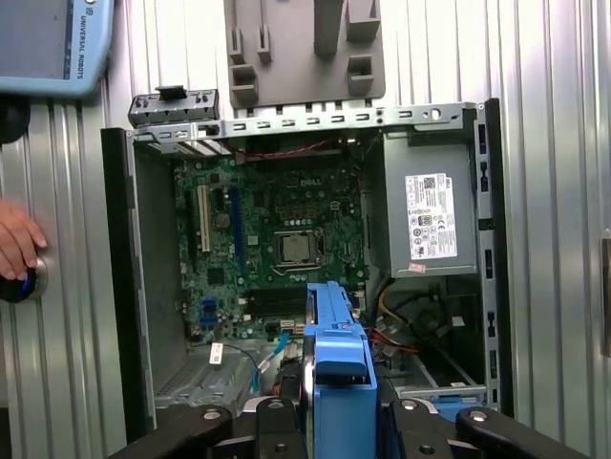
Is pixel (483, 307) in excess of 30 in from the lens? Yes or no?
no

Can you tell me which is farther away, pixel (325, 135) or pixel (508, 76)?
pixel (508, 76)

what is distance of pixel (280, 336) to the camera
Answer in inches.
19.6

